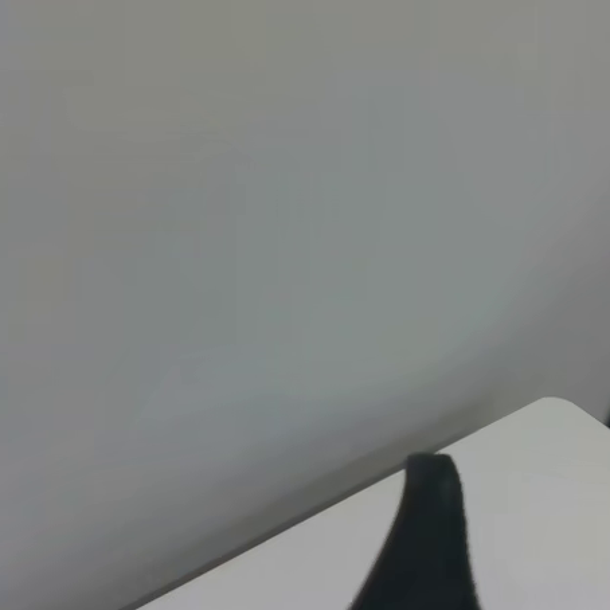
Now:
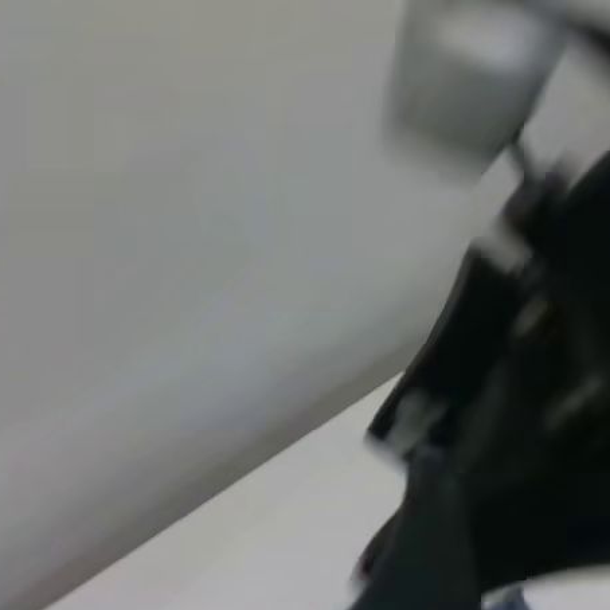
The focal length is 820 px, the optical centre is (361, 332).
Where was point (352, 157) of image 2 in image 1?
[420, 218]
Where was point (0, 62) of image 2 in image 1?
[80, 49]
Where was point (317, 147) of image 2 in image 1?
[388, 200]
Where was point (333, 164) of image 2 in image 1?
[400, 222]
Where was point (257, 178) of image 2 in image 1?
[321, 223]
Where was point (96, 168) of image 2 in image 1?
[158, 184]
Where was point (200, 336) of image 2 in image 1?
[229, 384]
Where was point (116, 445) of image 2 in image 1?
[115, 491]
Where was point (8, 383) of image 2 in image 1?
[14, 407]
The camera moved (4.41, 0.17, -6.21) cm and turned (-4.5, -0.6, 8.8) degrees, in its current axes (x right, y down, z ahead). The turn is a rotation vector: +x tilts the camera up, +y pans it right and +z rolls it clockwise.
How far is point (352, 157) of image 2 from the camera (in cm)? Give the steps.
Same point in image 1: (420, 218)
Lens distortion: small
Without the rotation = (420, 218) rotated by (4.5, 0.6, -8.8) degrees = (406, 143)
Shift in x = 406 − 352 = 54 px
Pixels from centre = 406 − 361 = 45 px
Depth = (focal length × move right − pixels from centre × move ahead) ÷ shift = (820 × 4.41 − 45 × (-6.21)) ÷ 54 = (3616.2 − (-279.45)) ÷ 54 = 3895.65 ÷ 54 = 72.1 cm
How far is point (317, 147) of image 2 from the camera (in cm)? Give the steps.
Same point in image 1: (388, 200)
Lens distortion: small
Without the rotation = (388, 200) rotated by (4.5, 0.6, -8.8) degrees = (371, 130)
Shift in x = 371 − 317 = 54 px
Pixels from centre = 371 − 361 = 10 px
Depth = (focal length × move right − pixels from centre × move ahead) ÷ shift = (820 × 4.41 − 10 × (-6.21)) ÷ 54 = (3616.2 − (-62.1)) ÷ 54 = 3678.3 ÷ 54 = 68.1 cm
